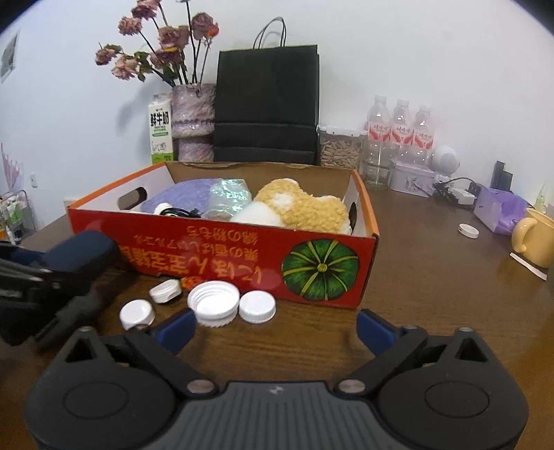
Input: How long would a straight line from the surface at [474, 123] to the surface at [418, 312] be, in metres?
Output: 0.673 m
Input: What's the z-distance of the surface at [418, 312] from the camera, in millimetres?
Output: Looks like 211 mm.
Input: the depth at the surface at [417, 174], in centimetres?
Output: It's roughly 52.3 cm from the lens.
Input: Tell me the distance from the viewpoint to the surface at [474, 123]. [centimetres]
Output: It's 50.9 cm away.
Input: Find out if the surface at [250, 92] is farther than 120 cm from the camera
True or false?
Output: False
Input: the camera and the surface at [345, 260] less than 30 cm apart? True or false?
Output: True
